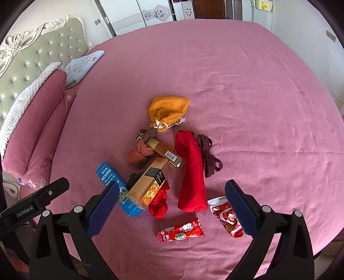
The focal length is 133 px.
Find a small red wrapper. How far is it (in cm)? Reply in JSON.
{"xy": [180, 230], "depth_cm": 24.2}
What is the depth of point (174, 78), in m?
0.472
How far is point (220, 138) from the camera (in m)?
0.331
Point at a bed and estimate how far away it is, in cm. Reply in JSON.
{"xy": [236, 86], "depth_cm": 39.4}
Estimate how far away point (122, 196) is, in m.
0.284
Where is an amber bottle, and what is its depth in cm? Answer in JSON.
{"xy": [165, 152], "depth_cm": 32.1}
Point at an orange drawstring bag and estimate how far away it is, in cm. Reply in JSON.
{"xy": [169, 110], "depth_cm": 39.1}
